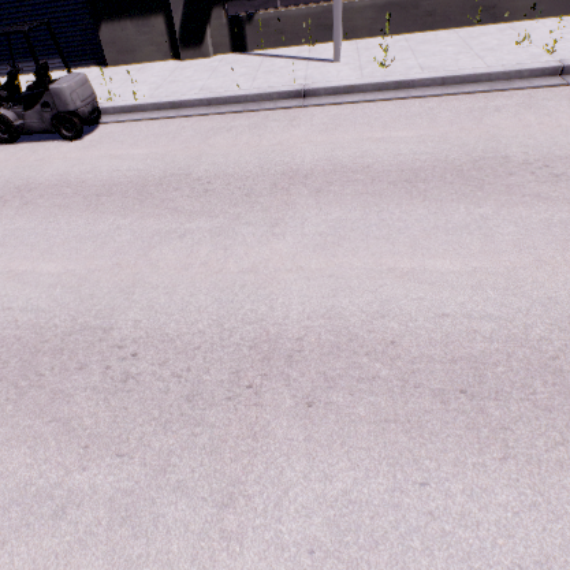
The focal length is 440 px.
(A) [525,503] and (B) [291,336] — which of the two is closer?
(A) [525,503]

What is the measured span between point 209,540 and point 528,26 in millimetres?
13615

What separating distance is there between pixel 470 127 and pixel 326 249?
168 inches

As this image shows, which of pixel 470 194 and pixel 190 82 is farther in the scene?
pixel 190 82

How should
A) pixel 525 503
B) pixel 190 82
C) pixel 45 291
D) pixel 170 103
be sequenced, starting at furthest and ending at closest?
pixel 190 82, pixel 170 103, pixel 45 291, pixel 525 503

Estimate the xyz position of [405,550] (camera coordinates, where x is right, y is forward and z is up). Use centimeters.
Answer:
(77, 298, -174)

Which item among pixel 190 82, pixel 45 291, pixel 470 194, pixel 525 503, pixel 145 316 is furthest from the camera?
pixel 190 82

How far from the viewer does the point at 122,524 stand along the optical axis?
3.12 m

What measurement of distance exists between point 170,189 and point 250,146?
192cm

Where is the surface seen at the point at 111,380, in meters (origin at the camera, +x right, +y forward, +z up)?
(-1.72, 4.14, -0.94)

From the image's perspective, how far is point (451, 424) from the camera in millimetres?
3668

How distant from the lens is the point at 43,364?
4343 mm

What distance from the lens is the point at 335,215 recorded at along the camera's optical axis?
6155 mm

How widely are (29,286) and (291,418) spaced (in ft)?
12.9

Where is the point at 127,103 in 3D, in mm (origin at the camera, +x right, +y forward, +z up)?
(-3788, 10083, 4355)

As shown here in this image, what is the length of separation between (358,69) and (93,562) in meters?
10.6

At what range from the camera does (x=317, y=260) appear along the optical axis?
17.7ft

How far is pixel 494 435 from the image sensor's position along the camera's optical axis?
3.59 metres

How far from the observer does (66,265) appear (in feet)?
18.6

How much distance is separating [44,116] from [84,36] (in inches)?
226

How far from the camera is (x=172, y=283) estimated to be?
524 cm

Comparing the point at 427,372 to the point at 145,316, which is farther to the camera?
the point at 145,316

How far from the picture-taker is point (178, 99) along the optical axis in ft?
32.6
